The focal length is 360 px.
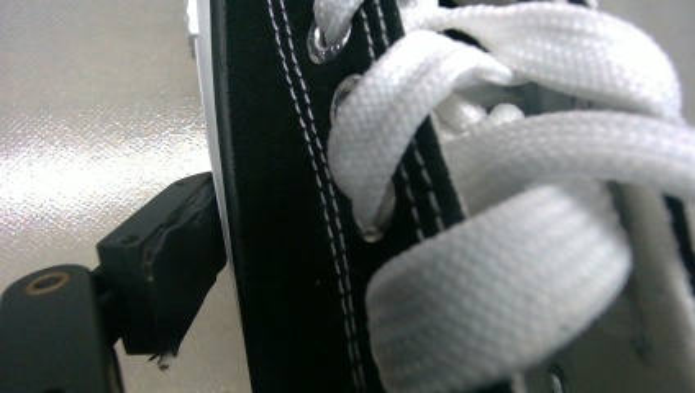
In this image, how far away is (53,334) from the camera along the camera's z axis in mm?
54

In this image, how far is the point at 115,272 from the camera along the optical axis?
68 mm

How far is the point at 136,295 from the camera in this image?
0.224 ft

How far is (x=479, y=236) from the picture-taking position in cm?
5.0

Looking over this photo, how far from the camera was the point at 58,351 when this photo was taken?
51 millimetres

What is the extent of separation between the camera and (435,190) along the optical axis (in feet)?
0.177

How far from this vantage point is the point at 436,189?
5.4 cm

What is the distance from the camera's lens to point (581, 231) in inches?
2.01
